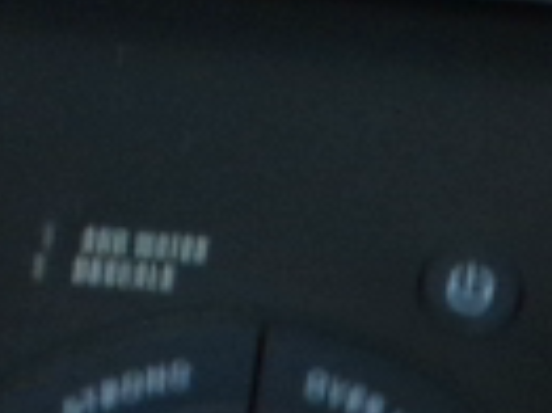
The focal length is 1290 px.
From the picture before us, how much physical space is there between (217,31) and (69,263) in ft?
0.12

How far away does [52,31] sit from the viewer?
16.1cm

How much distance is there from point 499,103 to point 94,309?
5.4 cm

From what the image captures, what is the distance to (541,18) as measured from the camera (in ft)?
0.54

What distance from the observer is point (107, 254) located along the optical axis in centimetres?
14.6

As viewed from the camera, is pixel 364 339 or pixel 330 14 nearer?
pixel 364 339

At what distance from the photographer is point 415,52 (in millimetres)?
160

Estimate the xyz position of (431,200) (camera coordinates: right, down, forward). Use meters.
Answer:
(0.018, -0.001, 0.149)

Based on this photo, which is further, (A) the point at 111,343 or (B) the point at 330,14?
(B) the point at 330,14

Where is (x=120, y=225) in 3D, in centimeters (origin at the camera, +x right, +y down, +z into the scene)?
(-1.8, 0.2, 14.8)

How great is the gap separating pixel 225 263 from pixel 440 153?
29 mm

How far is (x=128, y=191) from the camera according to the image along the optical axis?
15.0 centimetres

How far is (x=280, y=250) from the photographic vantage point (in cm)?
14.6

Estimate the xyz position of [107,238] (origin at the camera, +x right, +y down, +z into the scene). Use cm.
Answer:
(-1.9, 0.4, 14.7)

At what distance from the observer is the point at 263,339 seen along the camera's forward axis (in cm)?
14.1

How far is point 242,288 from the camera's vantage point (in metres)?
0.14

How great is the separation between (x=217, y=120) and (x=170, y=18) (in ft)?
0.05

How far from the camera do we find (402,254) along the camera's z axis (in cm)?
14.6

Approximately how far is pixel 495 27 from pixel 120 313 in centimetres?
6.0

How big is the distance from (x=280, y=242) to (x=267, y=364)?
0.01 meters
